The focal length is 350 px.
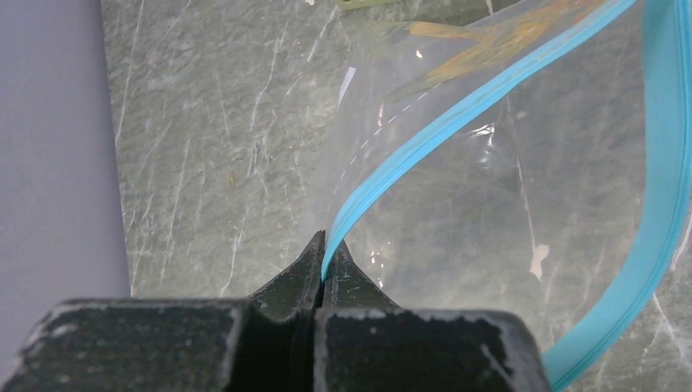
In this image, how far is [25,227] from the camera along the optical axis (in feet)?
1.31

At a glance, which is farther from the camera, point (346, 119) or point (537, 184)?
point (346, 119)

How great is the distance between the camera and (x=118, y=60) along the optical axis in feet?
1.62

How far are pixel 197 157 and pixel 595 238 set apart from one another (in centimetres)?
43.7

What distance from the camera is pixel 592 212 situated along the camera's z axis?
0.994 feet

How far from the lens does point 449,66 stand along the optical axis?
0.34 metres

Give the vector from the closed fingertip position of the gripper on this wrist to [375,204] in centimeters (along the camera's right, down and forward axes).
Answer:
(3.8, -1.1, 21.9)

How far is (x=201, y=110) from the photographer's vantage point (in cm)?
44.3

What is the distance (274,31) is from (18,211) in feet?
1.17

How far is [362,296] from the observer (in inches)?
3.22

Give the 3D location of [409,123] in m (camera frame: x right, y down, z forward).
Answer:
(0.065, -0.075, 0.357)

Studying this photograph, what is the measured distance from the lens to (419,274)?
352 millimetres

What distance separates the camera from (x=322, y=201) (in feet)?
1.27

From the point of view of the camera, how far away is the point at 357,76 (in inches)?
14.78

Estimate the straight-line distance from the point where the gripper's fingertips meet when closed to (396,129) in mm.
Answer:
237

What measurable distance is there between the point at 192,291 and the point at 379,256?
25.0cm

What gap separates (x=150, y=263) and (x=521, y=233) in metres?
0.45

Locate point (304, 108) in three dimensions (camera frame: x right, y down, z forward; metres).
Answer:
(-0.045, -0.101, 0.396)

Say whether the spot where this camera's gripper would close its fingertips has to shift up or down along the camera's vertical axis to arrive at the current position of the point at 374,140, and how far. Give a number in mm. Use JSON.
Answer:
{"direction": "up", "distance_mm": 78}

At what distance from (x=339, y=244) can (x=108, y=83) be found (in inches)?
21.29

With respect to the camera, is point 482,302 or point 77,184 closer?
point 482,302

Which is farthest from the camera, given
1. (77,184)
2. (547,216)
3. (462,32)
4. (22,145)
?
(77,184)

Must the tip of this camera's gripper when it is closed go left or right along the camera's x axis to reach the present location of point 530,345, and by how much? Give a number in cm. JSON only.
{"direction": "right", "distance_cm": 2.3}

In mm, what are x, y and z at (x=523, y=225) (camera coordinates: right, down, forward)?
(163, 25, 321)

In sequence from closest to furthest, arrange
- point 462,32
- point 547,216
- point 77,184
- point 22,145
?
1. point 547,216
2. point 462,32
3. point 22,145
4. point 77,184

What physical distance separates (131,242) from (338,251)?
1.536 ft
